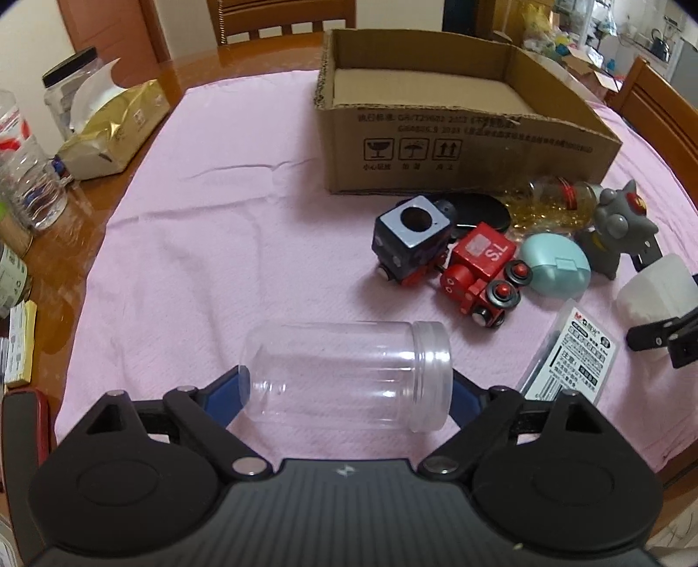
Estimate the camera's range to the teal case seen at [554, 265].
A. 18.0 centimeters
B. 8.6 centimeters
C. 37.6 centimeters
A

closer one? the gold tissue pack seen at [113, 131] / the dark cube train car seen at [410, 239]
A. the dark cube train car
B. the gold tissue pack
A

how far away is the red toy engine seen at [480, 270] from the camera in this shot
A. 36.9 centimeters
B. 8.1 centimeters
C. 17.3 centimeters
C

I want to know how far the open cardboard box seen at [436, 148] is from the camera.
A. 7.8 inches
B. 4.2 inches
A

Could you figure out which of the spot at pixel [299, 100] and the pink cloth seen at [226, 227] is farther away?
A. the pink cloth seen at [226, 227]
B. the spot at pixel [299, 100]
B

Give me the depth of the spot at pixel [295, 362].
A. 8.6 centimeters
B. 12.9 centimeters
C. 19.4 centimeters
B

